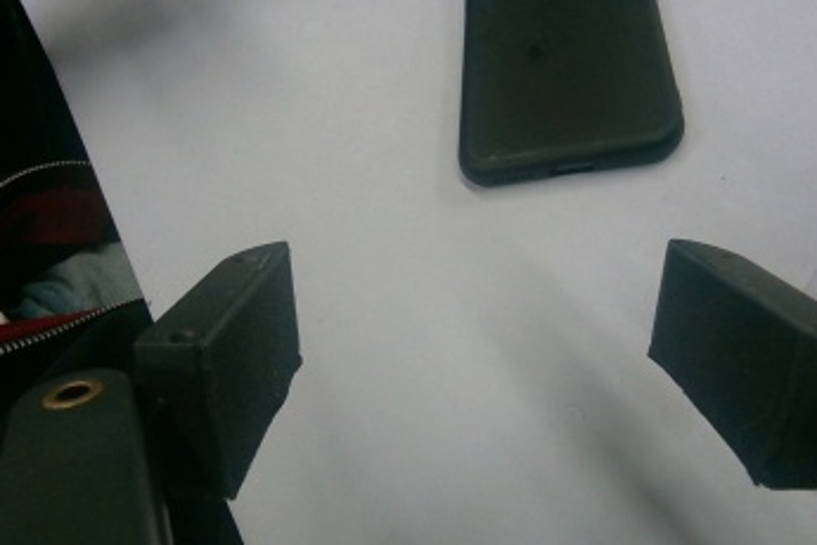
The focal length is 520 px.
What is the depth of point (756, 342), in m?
0.076
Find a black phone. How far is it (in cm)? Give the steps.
Location: (571, 100)
Opposite edges: (462, 92), (676, 92)
Apparent span = 676 - 462 = 214 px
Real span ≈ 7.7 cm
Depth = focal length · real span / apparent span = 520 · 7.7 / 214 = 18.7 cm
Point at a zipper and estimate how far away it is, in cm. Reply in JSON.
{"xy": [31, 171], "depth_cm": 29.6}
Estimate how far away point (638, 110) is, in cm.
17.3
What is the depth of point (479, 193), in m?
0.190
